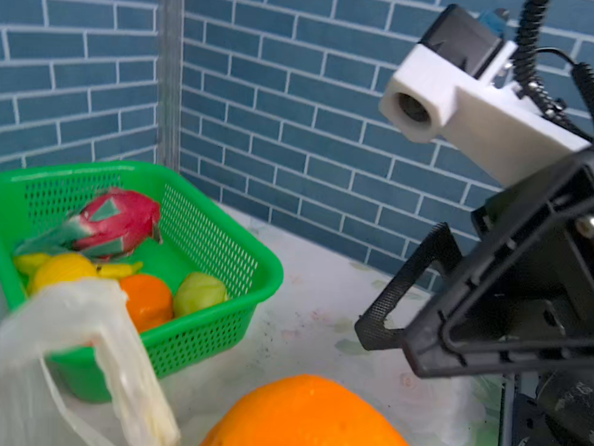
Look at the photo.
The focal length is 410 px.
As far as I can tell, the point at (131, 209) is 564 mm from the camera.
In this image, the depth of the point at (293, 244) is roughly 736 mm.
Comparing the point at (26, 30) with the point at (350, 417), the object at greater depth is the point at (26, 30).
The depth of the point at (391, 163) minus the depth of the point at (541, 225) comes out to 585 mm.
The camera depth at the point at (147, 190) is 652 mm.
